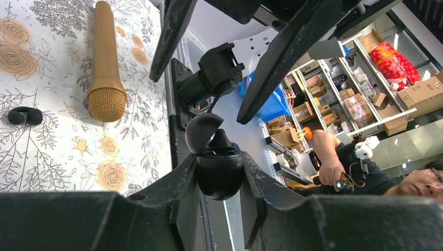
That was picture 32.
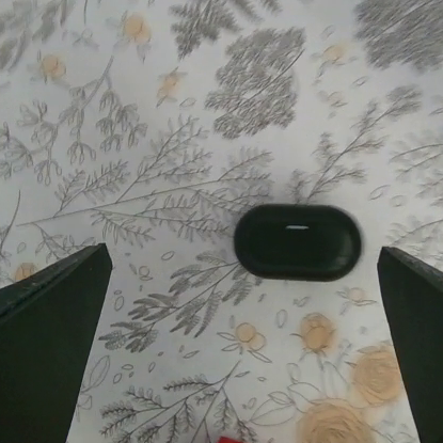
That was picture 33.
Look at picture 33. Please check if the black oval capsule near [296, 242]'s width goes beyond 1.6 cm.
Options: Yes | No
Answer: Yes
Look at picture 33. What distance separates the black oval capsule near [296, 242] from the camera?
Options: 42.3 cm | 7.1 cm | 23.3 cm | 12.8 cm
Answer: 23.3 cm
